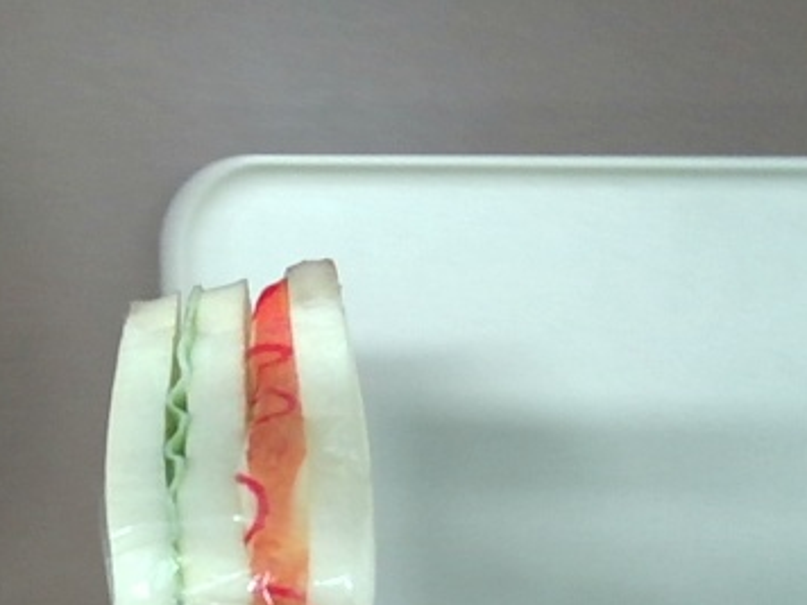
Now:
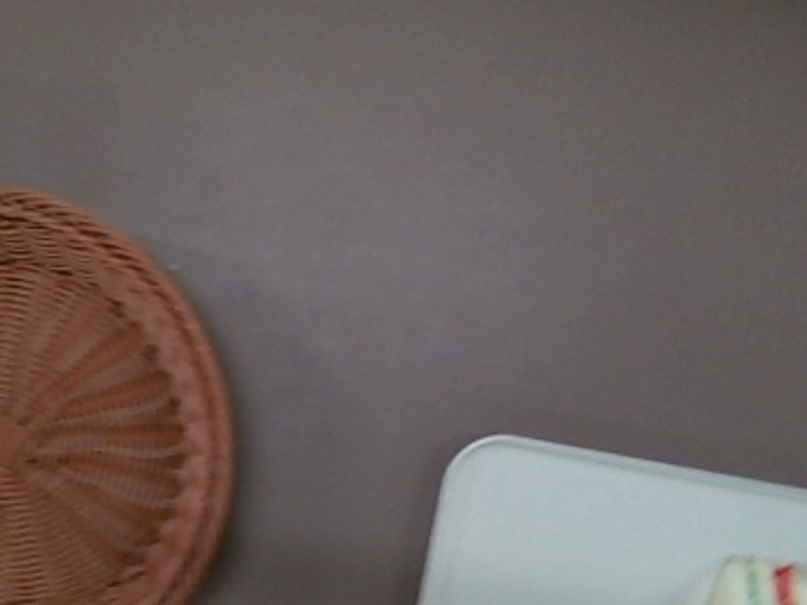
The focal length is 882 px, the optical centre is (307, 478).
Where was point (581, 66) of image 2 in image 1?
out of view
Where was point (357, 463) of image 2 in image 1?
[36, 245]
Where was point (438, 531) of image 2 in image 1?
hidden
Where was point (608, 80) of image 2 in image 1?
out of view
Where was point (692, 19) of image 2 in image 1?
out of view
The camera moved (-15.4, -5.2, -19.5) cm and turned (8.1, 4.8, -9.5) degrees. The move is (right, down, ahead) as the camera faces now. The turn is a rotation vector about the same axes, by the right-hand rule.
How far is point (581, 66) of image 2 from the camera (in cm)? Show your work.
In image 1: out of view, so can't triangulate
Depth by eye ≈ 51.0 cm
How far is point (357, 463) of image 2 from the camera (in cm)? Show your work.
In image 1: (36, 245)
Lens distortion: small
Corrected for the turn = (36, 245) rotated by (-8.1, -4.8, 9.5) degrees = (-5, 322)
Shift in x = -5 - 357 = -362 px
Pixels from centre = -5 - 307 = -312 px
Depth = (focal length * move right - pixels from centre * move ahead) / shift = (882 * (-15.4) - (-312) * (-19.5)) / (-362) = (-13582.8 - 6084) / (-362) = -19666.8 / (-362) = 54.3 cm
